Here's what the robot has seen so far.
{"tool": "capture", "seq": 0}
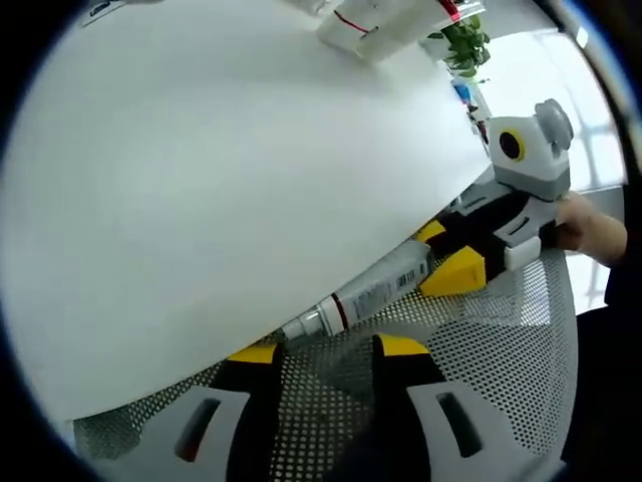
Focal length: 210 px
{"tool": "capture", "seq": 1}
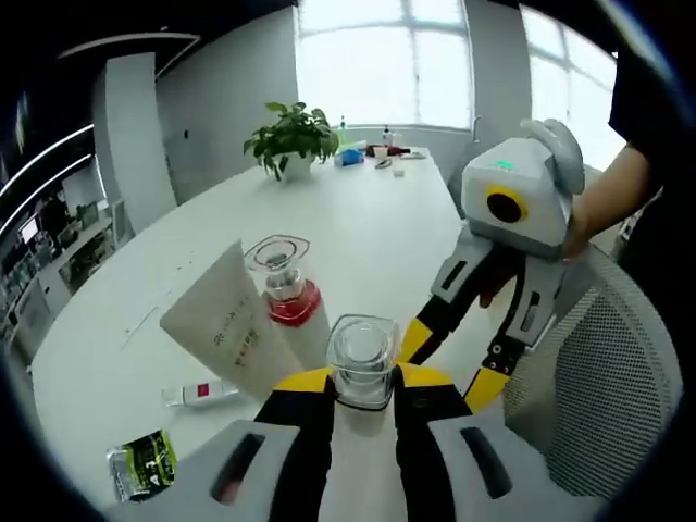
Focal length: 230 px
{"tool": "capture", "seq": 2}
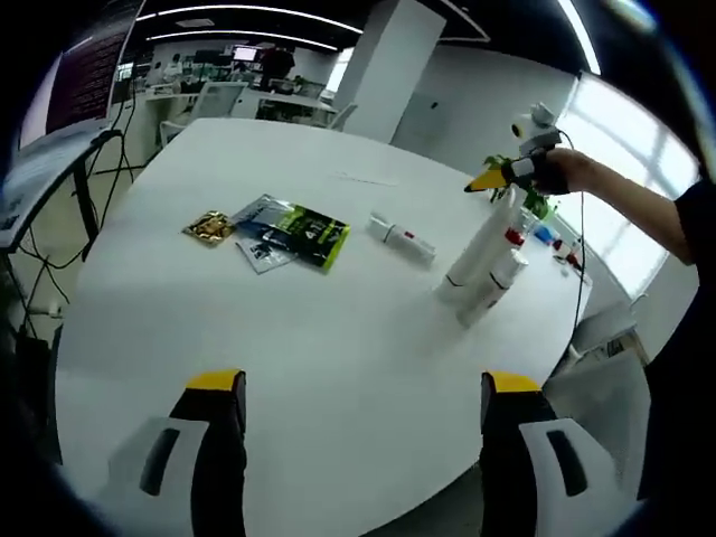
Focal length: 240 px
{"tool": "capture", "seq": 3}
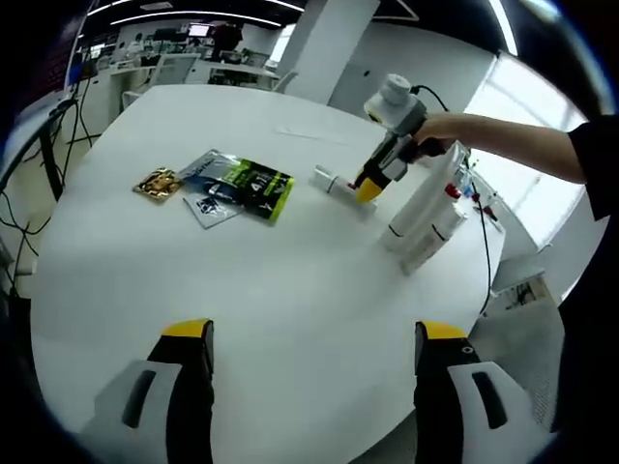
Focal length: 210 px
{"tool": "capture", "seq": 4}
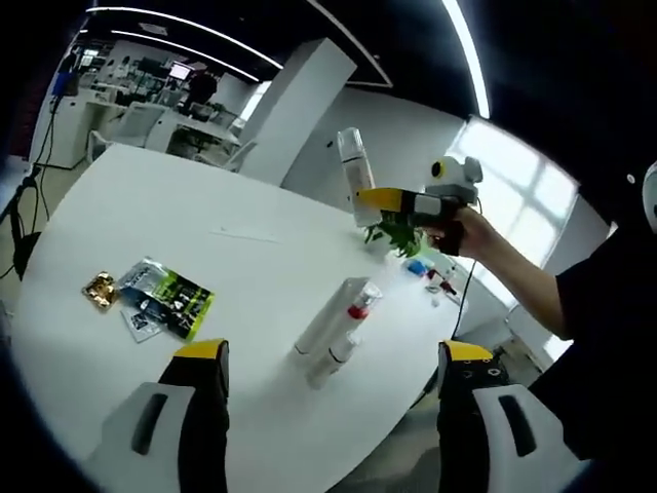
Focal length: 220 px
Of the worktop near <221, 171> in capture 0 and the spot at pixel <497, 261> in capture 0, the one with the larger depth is the spot at pixel <497, 261> in capture 0.
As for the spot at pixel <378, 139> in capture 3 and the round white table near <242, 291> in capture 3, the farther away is the spot at pixel <378, 139> in capture 3.
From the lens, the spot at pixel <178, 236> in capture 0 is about 0.070 m away.
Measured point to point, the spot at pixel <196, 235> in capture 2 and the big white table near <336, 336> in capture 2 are 0.219 m apart.
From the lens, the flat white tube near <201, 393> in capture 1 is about 0.177 m away.
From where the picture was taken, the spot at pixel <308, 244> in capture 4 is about 0.782 m away.
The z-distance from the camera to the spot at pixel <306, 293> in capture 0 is 0.104 m.
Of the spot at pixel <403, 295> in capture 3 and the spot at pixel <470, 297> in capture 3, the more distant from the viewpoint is the spot at pixel <470, 297> in capture 3.
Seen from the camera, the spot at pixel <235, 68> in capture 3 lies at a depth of 1.673 m.
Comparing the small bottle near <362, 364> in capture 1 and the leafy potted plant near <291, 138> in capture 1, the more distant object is the leafy potted plant.
